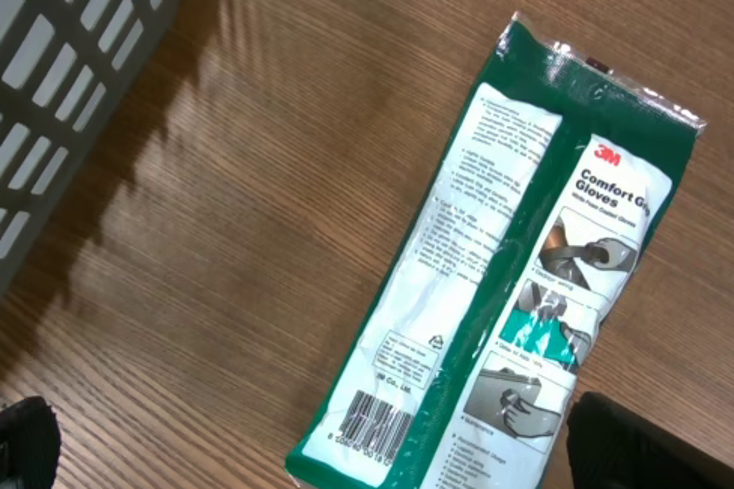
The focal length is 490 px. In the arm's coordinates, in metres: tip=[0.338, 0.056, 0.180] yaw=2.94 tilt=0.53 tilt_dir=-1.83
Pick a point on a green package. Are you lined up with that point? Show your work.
Green package: at (424, 446)
Where the gripper would land: (302, 333)
Offset right in the picture ~ 0.069 m
Offset up in the picture ~ -0.061 m
Picture right, in the arm's axes = (cos(yaw), sin(yaw)) = (cos(2.94), sin(2.94)) = (-0.980, 0.200)
Picture up, in the arm's axes = (-sin(yaw), cos(yaw)) = (-0.200, -0.980)
Move = offset right * picture right + offset up * picture up = 0.069 * (-0.980, 0.200) + (-0.061) * (-0.200, -0.980) = (-0.055, 0.074) m
Target = tip + move = (0.338, 0.056) + (-0.055, 0.074) = (0.283, 0.130) m
Length of the move = sqrt((-0.055)**2 + 0.074**2) = 0.092 m
Lined up (within 0.02 m)? 0.092 >= 0.02, so no
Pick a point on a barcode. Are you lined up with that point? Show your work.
Barcode: at (375, 425)
Where the gripper would land: (302, 333)
Offset right in the picture ~ 0.041 m
Offset up in the picture ~ -0.049 m
Picture right, in the arm's axes = (cos(yaw), sin(yaw)) = (cos(2.94), sin(2.94)) = (-0.980, 0.200)
Picture up, in the arm's axes = (-sin(yaw), cos(yaw)) = (-0.200, -0.980)
Move = offset right * picture right + offset up * picture up = 0.041 * (-0.980, 0.200) + (-0.049) * (-0.200, -0.980) = (-0.030, 0.056) m
Target = tip + move = (0.338, 0.056) + (-0.030, 0.056) = (0.308, 0.112) m
Length of the move = sqrt((-0.030)**2 + 0.056**2) = 0.064 m
Lined up (within 0.02 m)? 0.064 >= 0.02, so no
